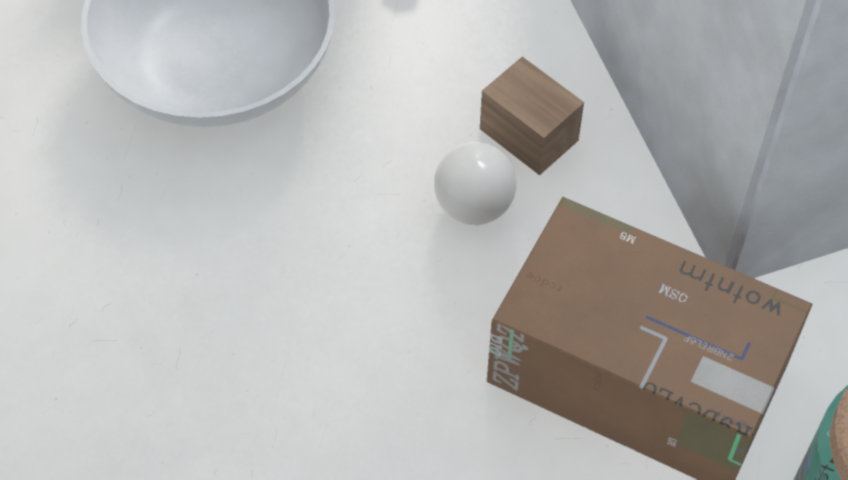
1. Tell me how far into the scene the bowl seen at (x=206, y=54) sits, measured from the camera. I need it in mm.
approximately 923 millimeters
2. What's the 3D distance the spot at pixel (x=4, y=105) to the ball seen at (x=475, y=183) (mm)?
approximately 269 millimeters
3. Guess how far the spot at pixel (x=94, y=386) is from the lens. I need it in mm.
approximately 819 millimeters
4. Estimate the camera's range to the box seen at (x=644, y=342). I need it in mm.
approximately 761 millimeters
5. What's the distance from my viewpoint to the block seen at (x=531, y=115) (mm)?
approximately 865 millimeters
6. the ball seen at (x=475, y=183) further than 500 millimeters from cam
Write 1 for yes and 0 for no.
1
7. What's the distance to the spot at pixel (x=682, y=429) from the camera position (mm)?
approximately 762 millimeters
